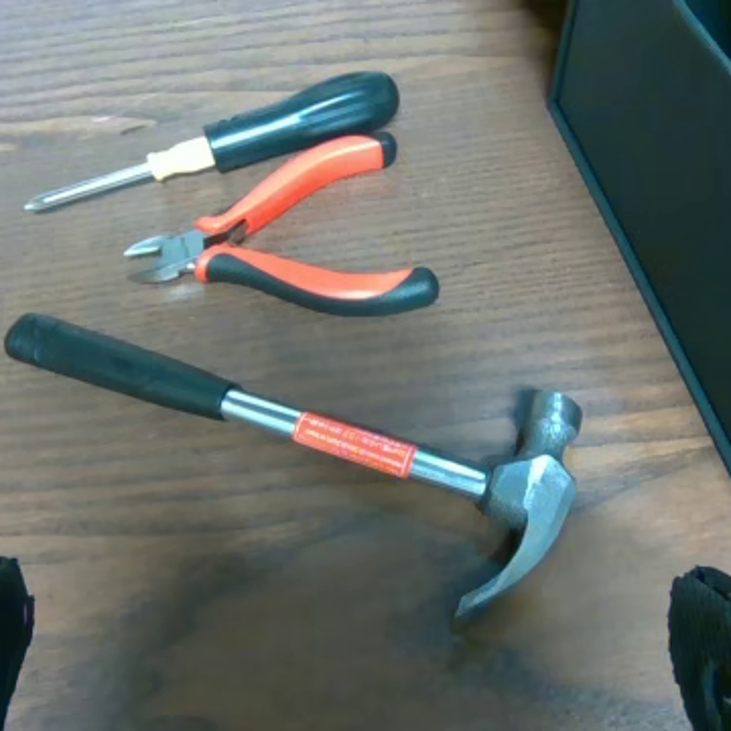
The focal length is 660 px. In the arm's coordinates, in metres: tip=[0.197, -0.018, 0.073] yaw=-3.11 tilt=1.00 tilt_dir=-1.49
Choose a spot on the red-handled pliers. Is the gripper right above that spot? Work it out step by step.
Red-handled pliers: pixel (336, 293)
Where the gripper would land: (373, 667)
Gap right in the image ≈ -0.011 m
Gap up in the image ≈ 0.109 m
Image right, in the arm's axes = (cos(yaw), sin(yaw)) = (cos(-3.11), sin(-3.11)) = (-1.000, -0.032)
Image up, in the arm's axes = (-sin(yaw), cos(yaw)) = (0.032, -1.000)
Move = gap right × image right + gap up × image up = -0.011 × (-1.000, -0.032) + 0.109 × (0.032, -1.000) = (0.014, -0.109) m
New position = tip + move = (0.197, -0.018) + (0.014, -0.109) = (0.211, -0.127) m
Length of the move = √(0.014² + (-0.109)²) = 0.110 m
Lined up (within 0.02 m)? 0.110 ≥ 0.02, so no
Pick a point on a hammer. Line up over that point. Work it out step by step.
Hammer: pixel (520, 494)
Where the gripper would land: (373, 667)
Gap right in the image ≈ 0.039 m
Gap up in the image ≈ 0.040 m
Image right, in the arm's axes = (cos(yaw), sin(yaw)) = (cos(-3.11), sin(-3.11)) = (-1.000, -0.032)
Image up, in the arm's axes = (-sin(yaw), cos(yaw)) = (0.032, -1.000)
Move = gap right × image right + gap up × image up = 0.039 × (-1.000, -0.032) + 0.040 × (0.032, -1.000) = (-0.038, -0.041) m
New position = tip + move = (0.197, -0.018) + (-0.038, -0.041) = (0.159, -0.059) m
Length of the move = √((-0.038)² + (-0.041)²) = 0.056 m
Lined up before the move (within 0.02 m)? 0.056 ≥ 0.02, so no
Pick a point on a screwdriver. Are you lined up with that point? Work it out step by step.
Screwdriver: pixel (344, 104)
Where the gripper would land: (373, 667)
Gap right in the image ≈ -0.008 m
Gap up in the image ≈ 0.194 m
Image right, in the arm's axes = (cos(yaw), sin(yaw)) = (cos(-3.11), sin(-3.11)) = (-1.000, -0.032)
Image up, in the arm's axes = (-sin(yaw), cos(yaw)) = (0.032, -1.000)
Move = gap right × image right + gap up × image up = -0.008 × (-1.000, -0.032) + 0.194 × (0.032, -1.000) = (0.014, -0.194) m
New position = tip + move = (0.197, -0.018) + (0.014, -0.194) = (0.211, -0.212) m
Length of the move = √(0.014² + (-0.194)²) = 0.195 m
Lined up (within 0.02 m)? 0.195 ≥ 0.02, so no
